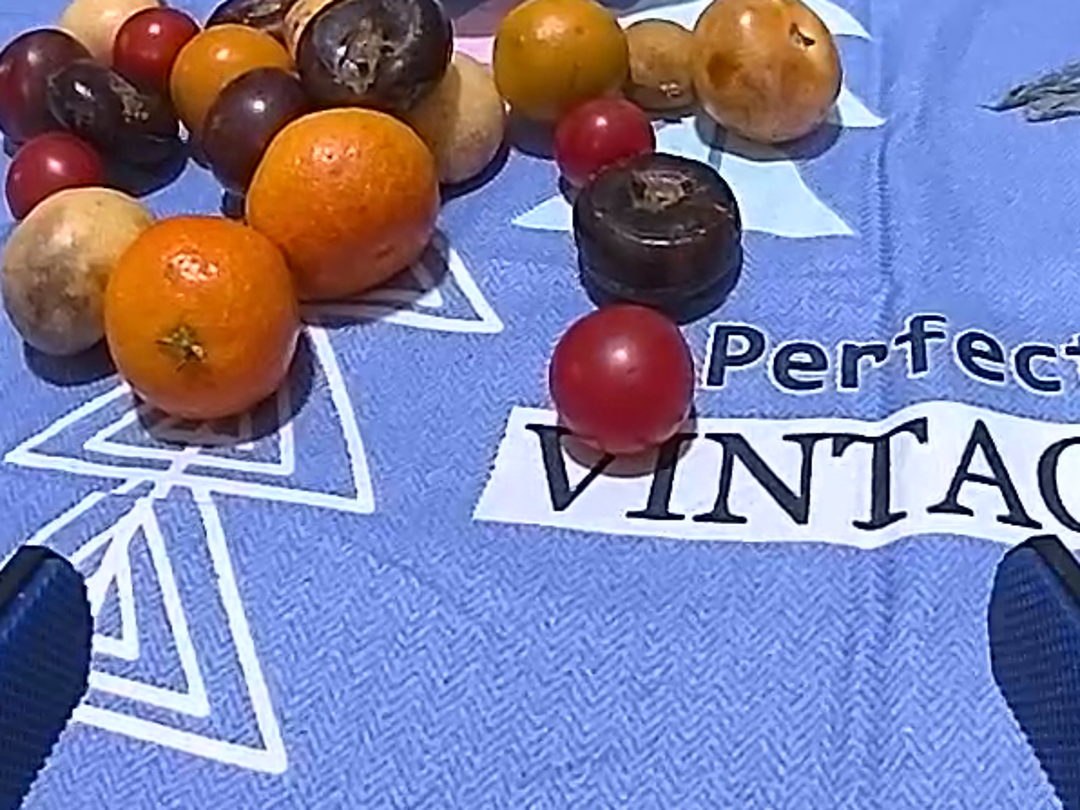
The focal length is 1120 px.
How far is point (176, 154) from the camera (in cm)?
33.6
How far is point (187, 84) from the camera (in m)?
0.315
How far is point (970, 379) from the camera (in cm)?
23.4
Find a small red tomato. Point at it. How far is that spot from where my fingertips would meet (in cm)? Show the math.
Where the fingertips would meet: at (555, 546), depth ≈ 12.9 cm
Small red tomato: at (626, 363), depth ≈ 22.5 cm
Ahead = object depth - fingertip depth = 22.5 - 12.9 = 9.6 cm
Right of the fingertips ≈ 1.5 cm
Down from the fingertips ≈ -1.1 cm
Straight-line distance = sqrt(ahead^2 + right^2 + down^2) = sqrt(9.6^2 + 1.5^2 + (-1.1)^2) = 9.8 cm
